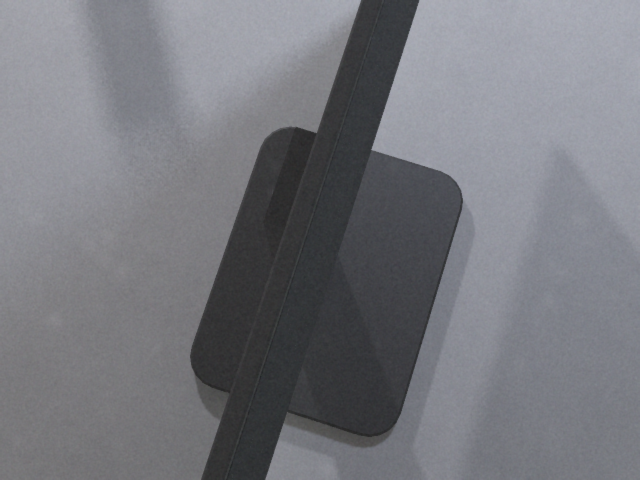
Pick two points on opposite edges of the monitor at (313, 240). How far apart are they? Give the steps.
True size ≈ 16.9 cm
Edges: (236, 217), (440, 279)
Apparent size = √((440 − 236)² + (279 − 217)²) = 213 px
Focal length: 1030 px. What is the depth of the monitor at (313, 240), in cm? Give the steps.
Depth = focal length × true size ÷ apparent size = 1030 × 16.9 ÷ 213 = 81.7 cm
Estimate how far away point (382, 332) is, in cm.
79.9
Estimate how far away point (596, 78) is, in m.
0.853
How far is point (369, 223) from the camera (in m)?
0.817
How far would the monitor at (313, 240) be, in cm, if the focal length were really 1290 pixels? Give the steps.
Depth = focal length × true size ÷ apparent size = 1290 × 16.9 ÷ 213 = 102.4 cm
